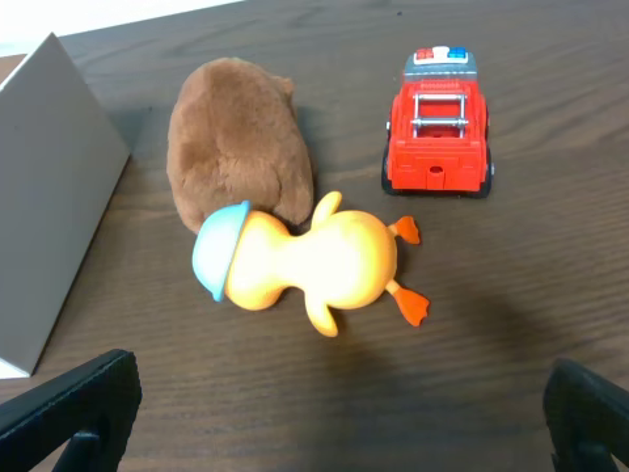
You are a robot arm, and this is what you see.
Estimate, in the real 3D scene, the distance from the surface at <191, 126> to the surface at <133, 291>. About 10.6 cm
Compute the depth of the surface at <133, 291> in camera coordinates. About 26.1 cm
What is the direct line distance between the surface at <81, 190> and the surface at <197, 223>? About 9.3 cm
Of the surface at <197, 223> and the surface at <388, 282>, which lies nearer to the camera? The surface at <388, 282>
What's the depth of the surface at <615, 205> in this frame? About 23.6 cm
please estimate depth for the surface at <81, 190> About 28.3 cm
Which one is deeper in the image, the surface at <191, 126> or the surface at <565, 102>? The surface at <565, 102>
